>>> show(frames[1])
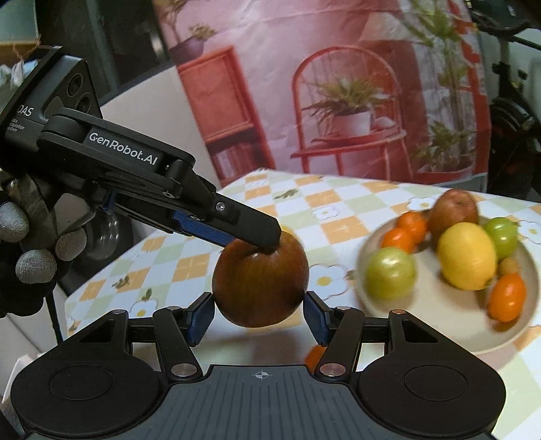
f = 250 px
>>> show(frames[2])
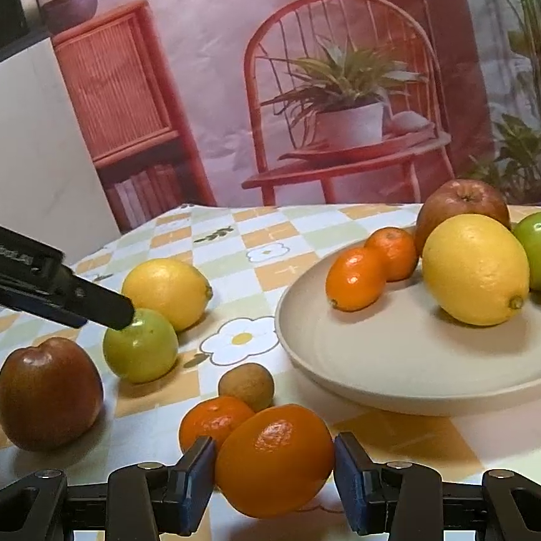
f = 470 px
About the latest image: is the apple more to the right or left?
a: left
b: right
a

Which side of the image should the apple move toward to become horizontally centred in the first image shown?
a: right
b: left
b

